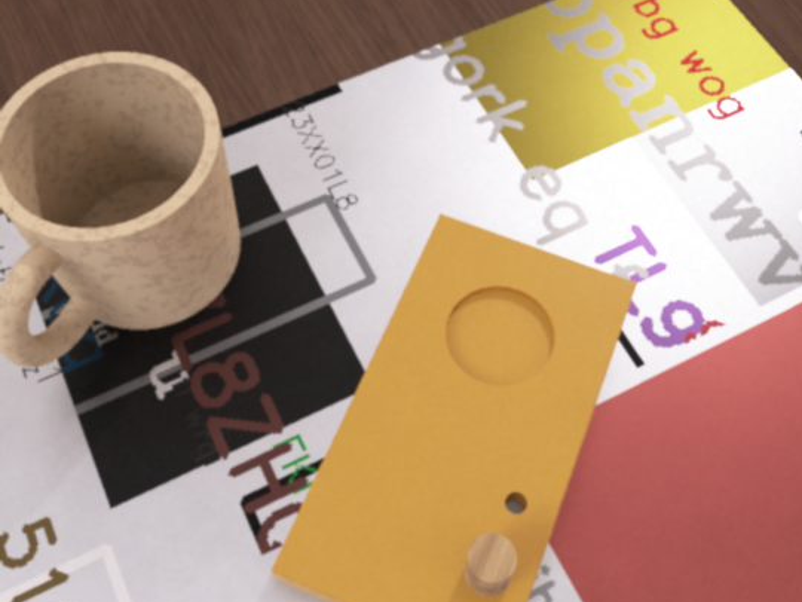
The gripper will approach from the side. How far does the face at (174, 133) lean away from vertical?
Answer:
about 3 degrees
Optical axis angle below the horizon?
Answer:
about 63 degrees
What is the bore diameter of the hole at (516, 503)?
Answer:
about 0.7 cm
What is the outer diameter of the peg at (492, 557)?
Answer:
about 1.4 cm
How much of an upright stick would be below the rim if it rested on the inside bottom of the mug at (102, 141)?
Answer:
about 6.4 cm
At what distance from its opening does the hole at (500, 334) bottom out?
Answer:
about 0.3 cm
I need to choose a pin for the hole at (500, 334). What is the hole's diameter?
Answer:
about 3.7 cm
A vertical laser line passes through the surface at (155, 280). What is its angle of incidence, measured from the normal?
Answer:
about 87 degrees
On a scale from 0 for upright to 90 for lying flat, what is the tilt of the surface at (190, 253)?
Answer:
about 3 degrees
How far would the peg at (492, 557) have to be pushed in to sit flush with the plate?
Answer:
about 1.9 cm
